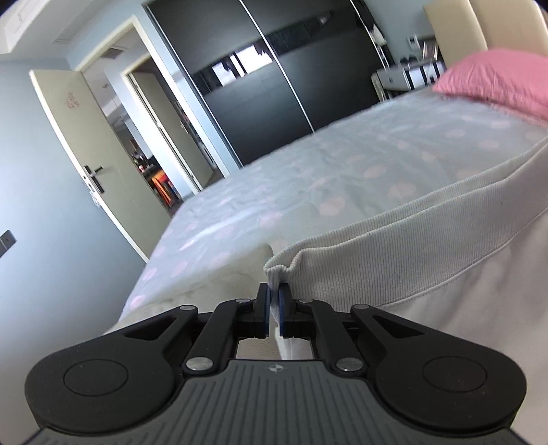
From the camera's point of view, is point (173, 142) more than 1.7 m away? Reply YES or NO.
=> YES.
What's the depth to point (153, 106)? Tell me briefly.
=> Relative to the camera, point (153, 106) sits at a depth of 3.07 m.
Between point (173, 142) and point (410, 169), how far is it? Tell me briefly.
=> The distance of point (410, 169) from point (173, 142) is about 3.45 m.
